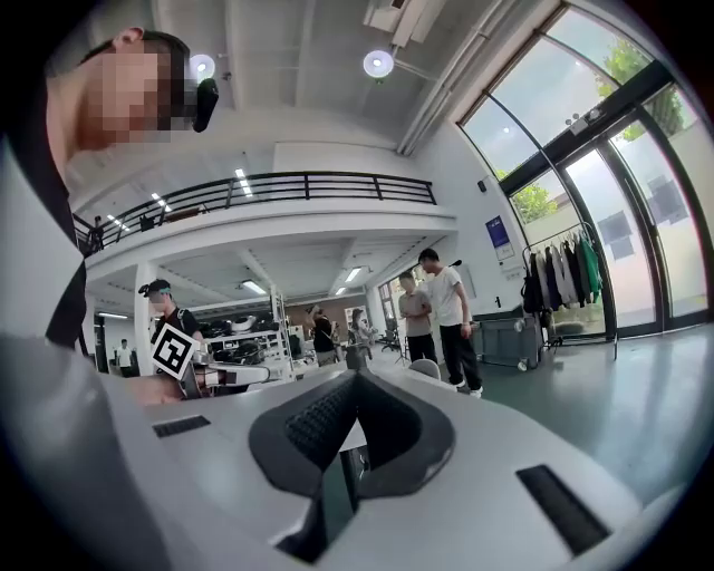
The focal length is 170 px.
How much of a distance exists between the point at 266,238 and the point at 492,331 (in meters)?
3.44

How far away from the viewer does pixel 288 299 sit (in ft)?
18.26

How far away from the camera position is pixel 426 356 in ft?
6.58

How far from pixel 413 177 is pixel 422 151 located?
826mm

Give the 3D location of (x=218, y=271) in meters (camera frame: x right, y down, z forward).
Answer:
(-3.095, -0.356, 3.116)

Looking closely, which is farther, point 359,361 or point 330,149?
point 330,149

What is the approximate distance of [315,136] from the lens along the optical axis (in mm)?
2892

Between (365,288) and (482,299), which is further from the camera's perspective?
(365,288)

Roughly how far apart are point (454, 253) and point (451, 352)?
2167 mm

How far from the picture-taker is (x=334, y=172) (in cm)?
266.7

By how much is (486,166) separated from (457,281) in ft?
7.94

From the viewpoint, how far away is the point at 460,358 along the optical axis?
164.3 cm

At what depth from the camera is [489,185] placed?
82.32 inches

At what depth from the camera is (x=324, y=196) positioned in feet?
8.41

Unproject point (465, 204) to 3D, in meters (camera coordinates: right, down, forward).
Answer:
(1.984, -1.527, 2.616)

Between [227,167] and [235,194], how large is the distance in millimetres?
3136

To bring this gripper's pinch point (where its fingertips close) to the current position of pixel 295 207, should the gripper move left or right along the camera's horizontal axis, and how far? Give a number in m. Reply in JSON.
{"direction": "left", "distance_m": 0.846}

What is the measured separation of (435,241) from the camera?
11.557ft

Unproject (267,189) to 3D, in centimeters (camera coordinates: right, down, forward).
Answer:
(-150.1, -163.7, 237.5)

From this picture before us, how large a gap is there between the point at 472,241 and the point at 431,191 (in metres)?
1.55

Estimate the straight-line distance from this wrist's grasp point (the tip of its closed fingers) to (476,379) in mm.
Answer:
2063

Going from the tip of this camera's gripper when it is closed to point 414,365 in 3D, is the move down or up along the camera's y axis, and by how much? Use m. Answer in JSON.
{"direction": "down", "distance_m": 0.448}

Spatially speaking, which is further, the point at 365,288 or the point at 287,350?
the point at 365,288

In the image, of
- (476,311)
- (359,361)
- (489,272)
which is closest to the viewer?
(359,361)

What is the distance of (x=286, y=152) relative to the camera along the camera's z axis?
270.8 centimetres

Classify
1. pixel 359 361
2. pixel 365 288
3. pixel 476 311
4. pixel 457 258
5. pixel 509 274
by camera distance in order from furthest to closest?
pixel 365 288, pixel 457 258, pixel 476 311, pixel 509 274, pixel 359 361

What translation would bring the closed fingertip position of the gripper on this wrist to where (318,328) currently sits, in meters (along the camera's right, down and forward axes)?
(-0.690, 0.675, 2.807)
